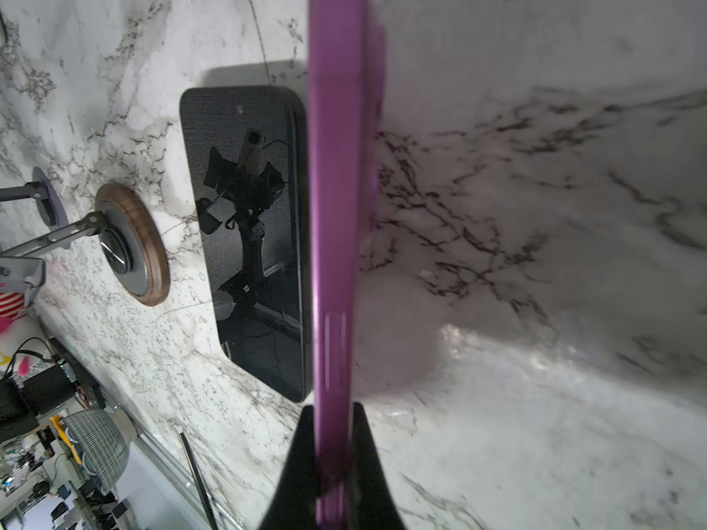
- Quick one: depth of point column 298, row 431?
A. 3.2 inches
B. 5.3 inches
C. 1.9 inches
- A.
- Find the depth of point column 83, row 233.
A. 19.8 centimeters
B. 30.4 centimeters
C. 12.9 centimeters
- A.
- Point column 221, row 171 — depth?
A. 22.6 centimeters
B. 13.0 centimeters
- B.
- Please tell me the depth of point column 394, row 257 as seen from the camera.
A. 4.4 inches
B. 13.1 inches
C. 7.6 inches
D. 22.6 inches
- A.
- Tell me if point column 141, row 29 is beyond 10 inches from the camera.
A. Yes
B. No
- B.
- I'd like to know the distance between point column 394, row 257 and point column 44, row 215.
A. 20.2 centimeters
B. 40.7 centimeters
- B.
